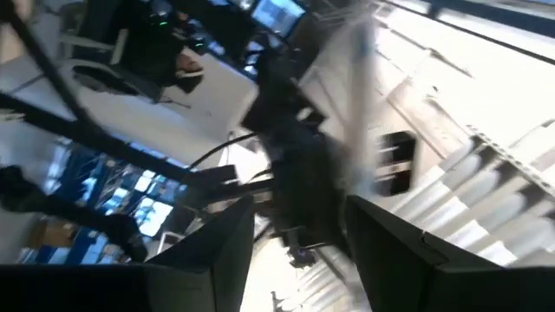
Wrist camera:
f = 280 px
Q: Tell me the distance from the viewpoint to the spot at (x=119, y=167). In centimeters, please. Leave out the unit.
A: 457.0
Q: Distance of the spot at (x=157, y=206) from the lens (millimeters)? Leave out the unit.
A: 5002
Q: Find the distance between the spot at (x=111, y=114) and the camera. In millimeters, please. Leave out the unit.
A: 4218
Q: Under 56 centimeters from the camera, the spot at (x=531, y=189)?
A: no
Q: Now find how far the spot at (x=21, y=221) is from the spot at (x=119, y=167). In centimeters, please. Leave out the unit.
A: 142.0
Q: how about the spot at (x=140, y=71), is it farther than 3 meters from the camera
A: no
